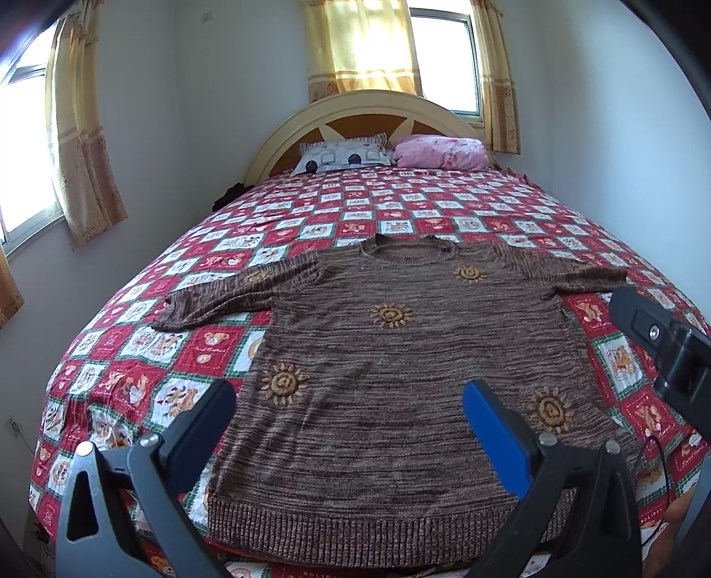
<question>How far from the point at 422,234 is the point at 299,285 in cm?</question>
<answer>30.6 cm.</answer>
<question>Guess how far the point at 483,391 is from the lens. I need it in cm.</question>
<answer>9.6 cm.</answer>
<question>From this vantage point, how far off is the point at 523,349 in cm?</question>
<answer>25.9 cm.</answer>
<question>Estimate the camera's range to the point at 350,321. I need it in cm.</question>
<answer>34.6 cm.</answer>
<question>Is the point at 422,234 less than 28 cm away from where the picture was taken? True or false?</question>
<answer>False.</answer>
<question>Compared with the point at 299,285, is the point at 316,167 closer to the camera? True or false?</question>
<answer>False.</answer>
